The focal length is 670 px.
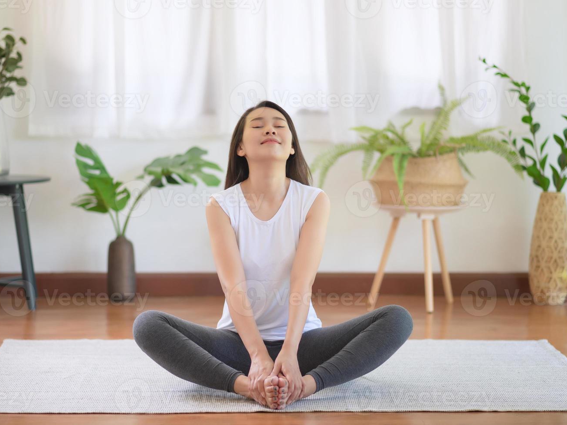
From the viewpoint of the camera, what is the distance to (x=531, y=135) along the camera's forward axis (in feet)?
9.59

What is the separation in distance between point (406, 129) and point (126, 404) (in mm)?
1826

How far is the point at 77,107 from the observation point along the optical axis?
113 inches

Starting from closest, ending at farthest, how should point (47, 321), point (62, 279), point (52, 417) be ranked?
point (52, 417), point (47, 321), point (62, 279)

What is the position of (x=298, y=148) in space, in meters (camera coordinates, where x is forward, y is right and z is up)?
(1.82, 0.04, 0.18)

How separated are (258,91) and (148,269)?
92 centimetres

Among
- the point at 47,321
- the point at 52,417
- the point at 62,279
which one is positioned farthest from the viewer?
the point at 62,279

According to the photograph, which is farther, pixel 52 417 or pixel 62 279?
pixel 62 279

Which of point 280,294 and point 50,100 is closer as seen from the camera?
point 280,294

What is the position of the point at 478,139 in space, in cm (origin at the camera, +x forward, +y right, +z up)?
(263, 77, 29)

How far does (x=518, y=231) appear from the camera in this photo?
298cm

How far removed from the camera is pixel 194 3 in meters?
2.85

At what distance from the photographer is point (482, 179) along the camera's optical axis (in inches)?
116

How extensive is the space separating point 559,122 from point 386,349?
1806 millimetres

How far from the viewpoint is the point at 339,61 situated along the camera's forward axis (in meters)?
2.86

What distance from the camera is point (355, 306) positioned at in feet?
8.97

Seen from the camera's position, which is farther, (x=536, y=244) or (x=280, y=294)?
(x=536, y=244)

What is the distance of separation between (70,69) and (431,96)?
155 centimetres

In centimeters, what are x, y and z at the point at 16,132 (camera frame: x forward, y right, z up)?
(290, -116, 35)

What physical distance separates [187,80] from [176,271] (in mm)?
845

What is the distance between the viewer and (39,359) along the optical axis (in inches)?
76.4

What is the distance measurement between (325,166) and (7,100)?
1412mm

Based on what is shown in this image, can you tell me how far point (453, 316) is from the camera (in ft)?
8.44
